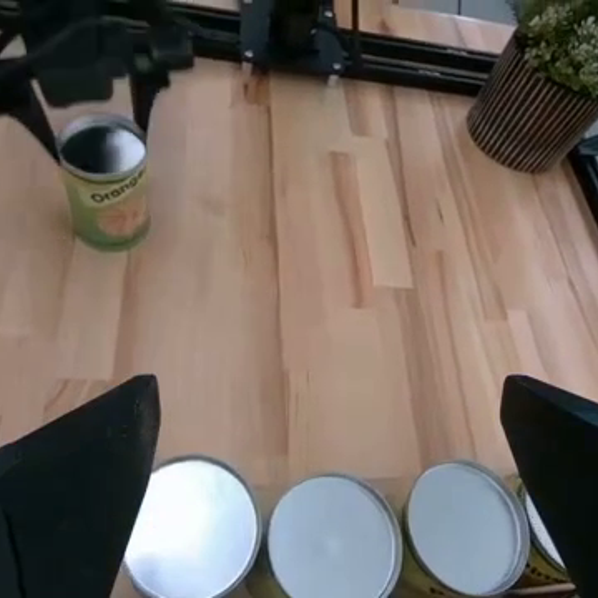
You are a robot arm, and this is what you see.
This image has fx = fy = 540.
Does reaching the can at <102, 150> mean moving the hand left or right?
left

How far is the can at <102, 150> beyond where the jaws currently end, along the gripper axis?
33.1 cm

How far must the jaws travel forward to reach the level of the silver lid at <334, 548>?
10.7 cm

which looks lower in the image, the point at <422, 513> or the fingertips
the point at <422, 513>

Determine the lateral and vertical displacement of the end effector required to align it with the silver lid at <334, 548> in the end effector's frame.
right: 1.2 cm; down: 14.9 cm

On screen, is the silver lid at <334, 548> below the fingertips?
yes

